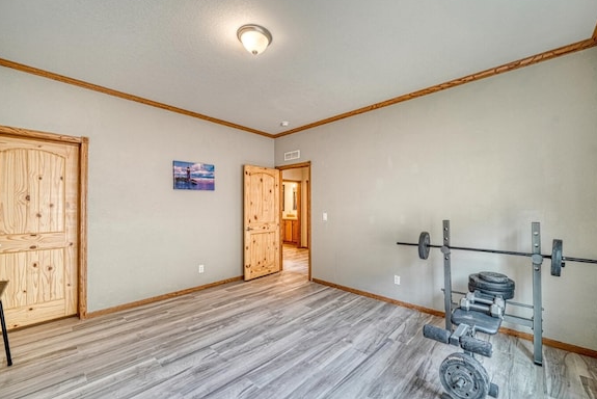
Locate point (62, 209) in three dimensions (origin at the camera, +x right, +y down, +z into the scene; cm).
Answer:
(-281, 13, 320)

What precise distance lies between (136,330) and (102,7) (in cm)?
304

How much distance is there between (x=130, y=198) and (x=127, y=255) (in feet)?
2.49

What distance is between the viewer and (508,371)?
2024mm

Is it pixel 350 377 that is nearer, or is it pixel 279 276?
pixel 350 377

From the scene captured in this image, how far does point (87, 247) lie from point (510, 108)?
513cm

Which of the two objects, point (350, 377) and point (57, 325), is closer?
point (350, 377)

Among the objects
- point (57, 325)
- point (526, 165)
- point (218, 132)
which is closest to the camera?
point (526, 165)

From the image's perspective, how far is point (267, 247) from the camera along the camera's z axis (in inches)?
202

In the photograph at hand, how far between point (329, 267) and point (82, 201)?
3572 millimetres

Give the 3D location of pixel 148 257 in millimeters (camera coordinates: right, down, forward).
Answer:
(-2119, 835, 3740)

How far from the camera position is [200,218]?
433 centimetres

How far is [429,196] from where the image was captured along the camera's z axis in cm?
322

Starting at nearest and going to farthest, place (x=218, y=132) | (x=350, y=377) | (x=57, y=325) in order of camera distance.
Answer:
(x=350, y=377) < (x=57, y=325) < (x=218, y=132)

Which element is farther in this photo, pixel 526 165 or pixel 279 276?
pixel 279 276

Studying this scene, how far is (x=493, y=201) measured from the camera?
271 cm

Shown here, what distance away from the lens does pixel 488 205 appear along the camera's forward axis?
2742 mm

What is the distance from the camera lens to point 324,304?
3534mm

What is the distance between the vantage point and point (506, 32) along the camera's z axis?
220 centimetres

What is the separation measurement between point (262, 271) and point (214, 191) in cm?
178

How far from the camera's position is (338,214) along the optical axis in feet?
14.1

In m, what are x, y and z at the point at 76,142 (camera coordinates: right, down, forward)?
(-2.68, -0.68, 3.26)

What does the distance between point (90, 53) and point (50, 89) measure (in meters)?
0.95
